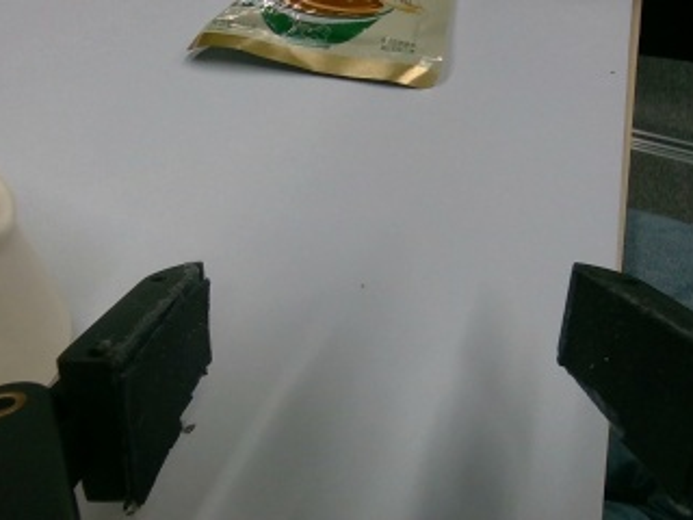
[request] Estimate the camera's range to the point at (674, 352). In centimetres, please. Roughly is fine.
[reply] 7 cm.
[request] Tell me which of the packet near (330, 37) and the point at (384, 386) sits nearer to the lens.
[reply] The point at (384, 386).
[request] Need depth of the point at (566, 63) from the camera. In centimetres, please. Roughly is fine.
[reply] 24 cm.
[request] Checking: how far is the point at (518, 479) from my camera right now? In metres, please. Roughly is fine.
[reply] 0.11 m.
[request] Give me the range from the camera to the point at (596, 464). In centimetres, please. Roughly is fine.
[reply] 12 cm.
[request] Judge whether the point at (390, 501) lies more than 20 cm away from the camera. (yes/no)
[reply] No.
